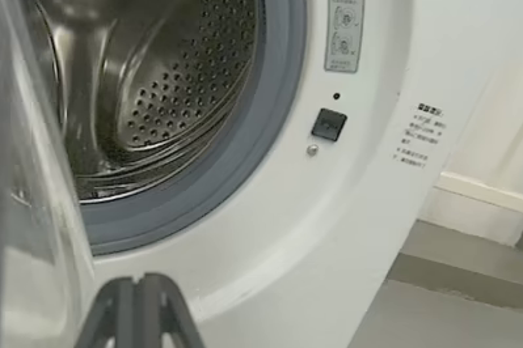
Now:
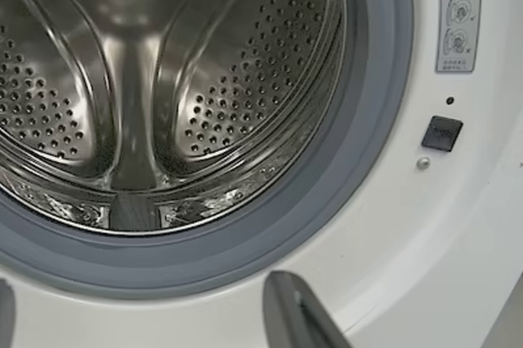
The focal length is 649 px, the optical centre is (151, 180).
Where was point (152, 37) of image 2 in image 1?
[101, 30]
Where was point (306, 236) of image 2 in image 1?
[209, 207]
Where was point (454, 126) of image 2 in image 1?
[339, 118]
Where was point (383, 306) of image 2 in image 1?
[273, 277]
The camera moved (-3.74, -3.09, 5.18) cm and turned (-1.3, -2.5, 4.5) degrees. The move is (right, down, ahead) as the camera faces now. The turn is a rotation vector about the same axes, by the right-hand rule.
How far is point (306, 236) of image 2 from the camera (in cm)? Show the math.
Match in image 1: (209, 207)
Lens distortion: small
Corrected for the turn = (209, 207) rotated by (1.3, 2.5, -4.5) degrees = (239, 187)
Parallax in x = 239 − 306 = -67 px
Pixels from centre = 239 − 151 = 88 px
Depth = (focal length × move right − pixels from centre × move ahead) ÷ parallax = (649 × (-3.74) − 88 × 5.18) ÷ (-67) = (-2427.26 − 455.84) ÷ (-67) = -2883.1 ÷ (-67) = 43.0 cm
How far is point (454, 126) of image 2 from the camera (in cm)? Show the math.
Match in image 1: (339, 118)
Lens distortion: small
Corrected for the turn = (339, 118) rotated by (1.3, 2.5, -4.5) degrees = (364, 86)
Parallax in x = 364 − 454 = -90 px
Pixels from centre = 364 − 151 = 213 px
Depth = (focal length × move right − pixels from centre × move ahead) ÷ parallax = (649 × (-3.74) − 213 × 5.18) ÷ (-90) = (-2427.26 − 1103.34) ÷ (-90) = -3530.6 ÷ (-90) = 39.2 cm
